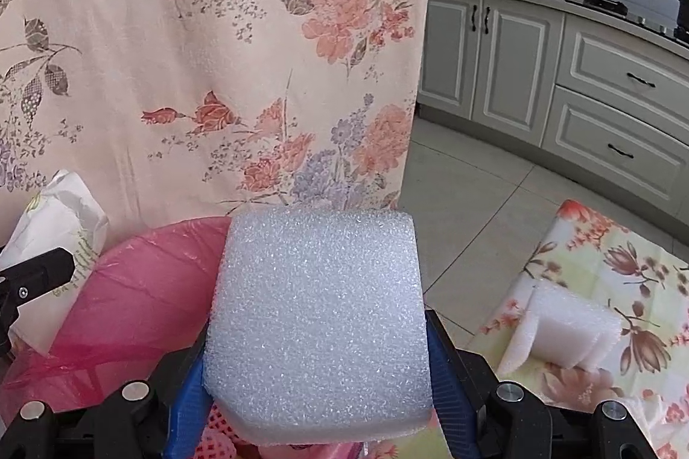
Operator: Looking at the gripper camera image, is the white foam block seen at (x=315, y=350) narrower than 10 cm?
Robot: yes
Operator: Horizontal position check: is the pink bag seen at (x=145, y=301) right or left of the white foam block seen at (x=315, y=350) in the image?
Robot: left
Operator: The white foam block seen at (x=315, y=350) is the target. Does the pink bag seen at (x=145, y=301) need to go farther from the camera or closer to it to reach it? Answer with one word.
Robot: closer
